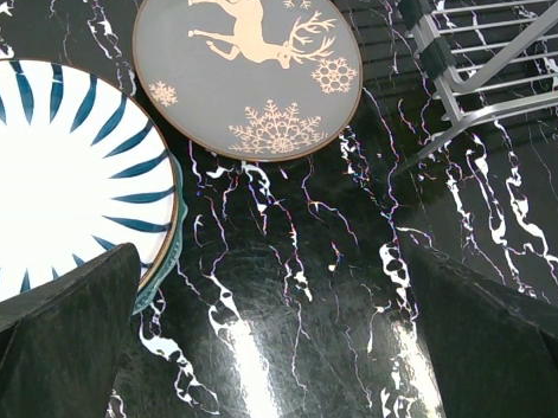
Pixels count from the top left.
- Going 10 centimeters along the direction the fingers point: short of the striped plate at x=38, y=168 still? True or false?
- True
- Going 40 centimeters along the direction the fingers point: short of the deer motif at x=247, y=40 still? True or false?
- False
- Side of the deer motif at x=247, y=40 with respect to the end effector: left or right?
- Left
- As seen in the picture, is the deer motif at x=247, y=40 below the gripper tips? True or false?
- False
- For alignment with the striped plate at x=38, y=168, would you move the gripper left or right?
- Left
